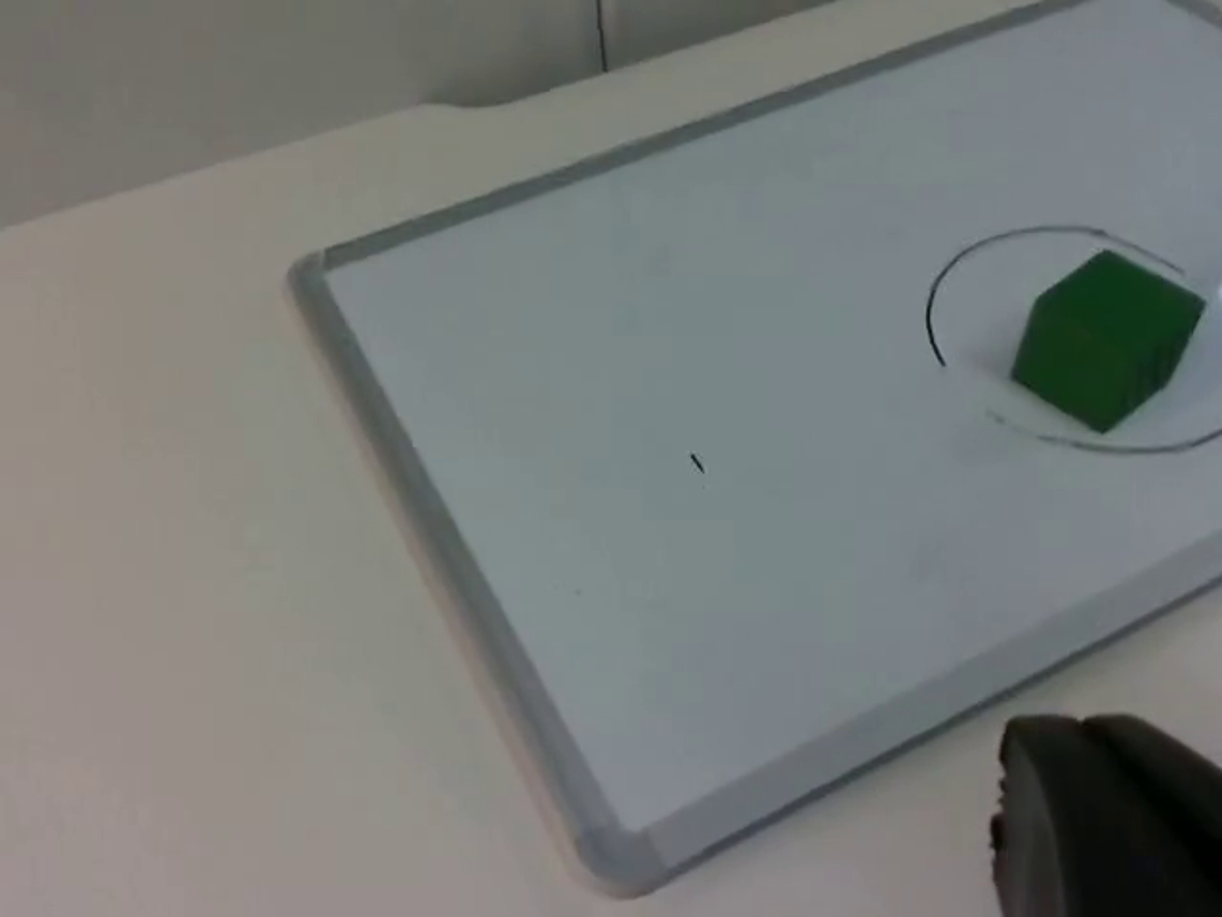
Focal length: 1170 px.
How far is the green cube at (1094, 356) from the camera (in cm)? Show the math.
True size ~ 6.7 cm
Edges: (1066, 411), (1141, 266)
Apparent size = sqrt((1141 - 1066)**2 + (411 - 266)**2) = 163 px
Depth = focal length * true size / apparent size = 1170 * 6.7 / 163 = 48.1 cm
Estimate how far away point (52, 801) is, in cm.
42.9
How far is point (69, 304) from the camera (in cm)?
62.0
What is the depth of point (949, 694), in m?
0.43
